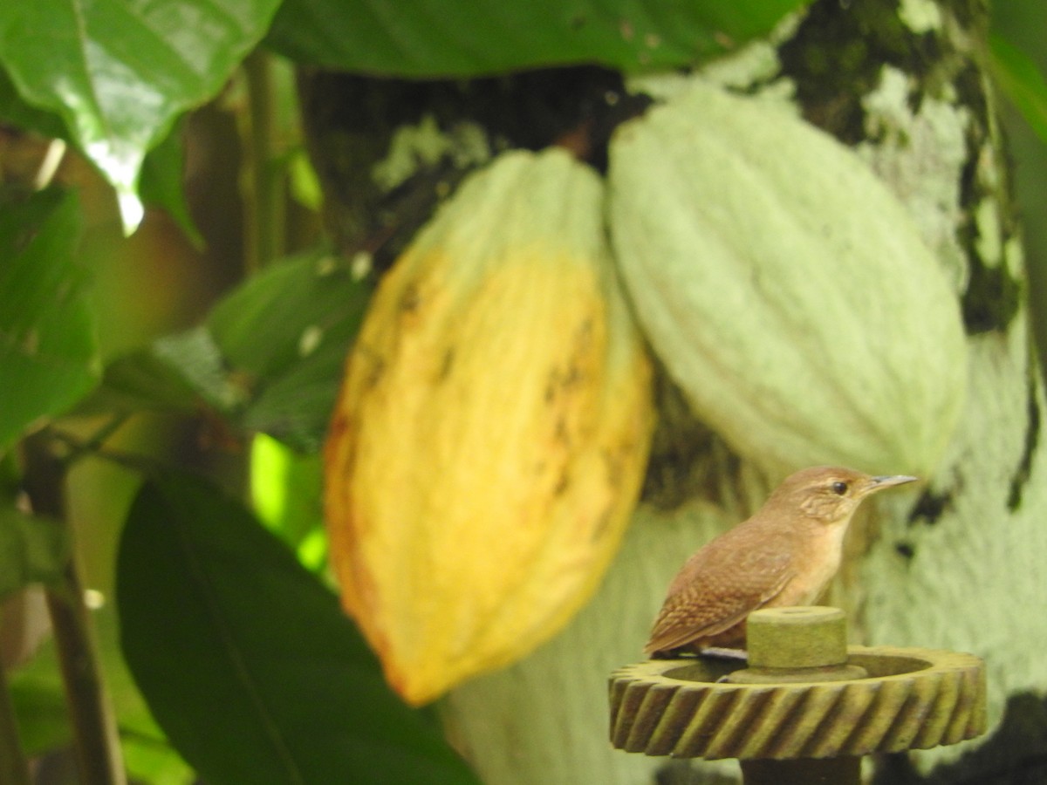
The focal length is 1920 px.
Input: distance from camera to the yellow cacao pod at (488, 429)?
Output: 65.4 centimetres.
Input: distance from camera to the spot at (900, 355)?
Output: 58.7 centimetres.
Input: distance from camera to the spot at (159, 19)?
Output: 64.5 centimetres.
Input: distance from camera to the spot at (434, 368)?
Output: 68.9 centimetres.
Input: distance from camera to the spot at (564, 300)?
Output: 67.9 centimetres.
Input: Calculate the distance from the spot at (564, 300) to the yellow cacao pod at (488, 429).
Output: 5.8 centimetres.
